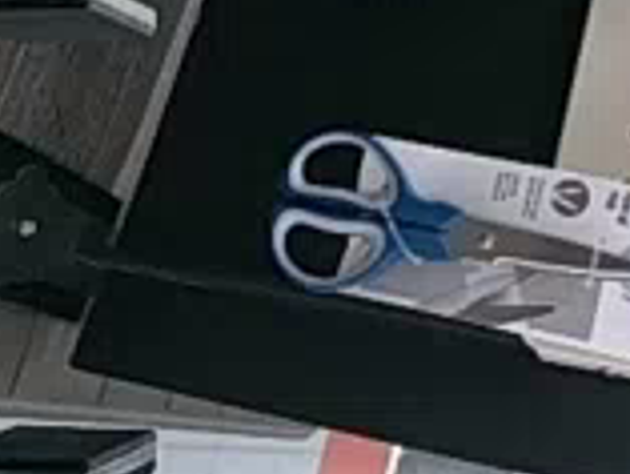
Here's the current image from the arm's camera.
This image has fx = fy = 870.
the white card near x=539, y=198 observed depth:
37.2 cm.
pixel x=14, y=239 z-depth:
50.5 cm.
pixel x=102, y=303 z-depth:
56.8 cm.
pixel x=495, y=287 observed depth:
37.3 cm.
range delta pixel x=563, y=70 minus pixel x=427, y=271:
10.8 cm.
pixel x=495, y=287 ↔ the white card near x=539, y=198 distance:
4.3 cm.
